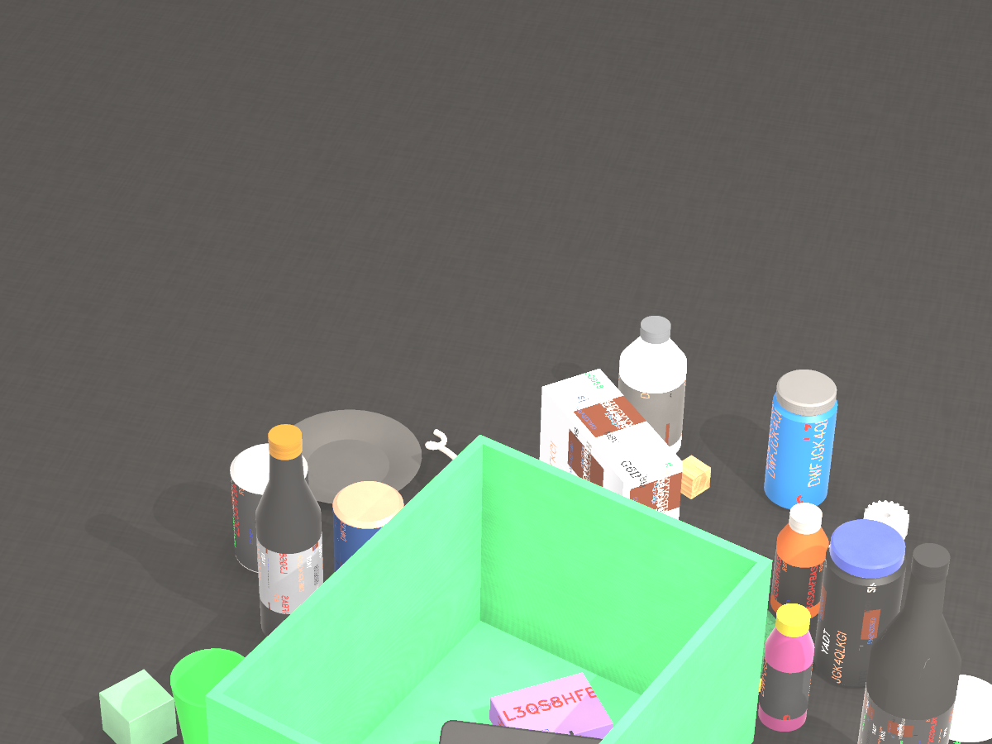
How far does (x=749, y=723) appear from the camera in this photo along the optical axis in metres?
2.43

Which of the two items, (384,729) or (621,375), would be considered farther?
(621,375)

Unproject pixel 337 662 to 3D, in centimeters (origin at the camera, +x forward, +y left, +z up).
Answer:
(234.8, 13.7, -25.1)

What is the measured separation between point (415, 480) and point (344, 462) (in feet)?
0.25

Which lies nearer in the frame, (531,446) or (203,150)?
(531,446)

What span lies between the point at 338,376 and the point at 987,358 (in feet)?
2.28

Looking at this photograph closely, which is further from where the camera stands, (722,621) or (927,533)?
(927,533)

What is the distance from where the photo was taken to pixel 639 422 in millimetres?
2489

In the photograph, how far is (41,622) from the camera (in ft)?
8.43

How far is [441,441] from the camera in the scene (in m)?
2.78

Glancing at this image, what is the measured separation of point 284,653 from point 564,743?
28.5cm

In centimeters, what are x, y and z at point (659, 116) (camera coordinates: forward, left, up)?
(327.8, -19.7, 30.8)

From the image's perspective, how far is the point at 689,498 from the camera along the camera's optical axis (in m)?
2.72

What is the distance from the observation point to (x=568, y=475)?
7.901 feet

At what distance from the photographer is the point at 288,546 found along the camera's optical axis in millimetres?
2472

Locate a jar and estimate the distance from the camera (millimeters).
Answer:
[801,439], 2648 millimeters

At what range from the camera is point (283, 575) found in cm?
249.4

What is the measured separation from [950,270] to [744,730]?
801mm

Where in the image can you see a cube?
(138, 711)
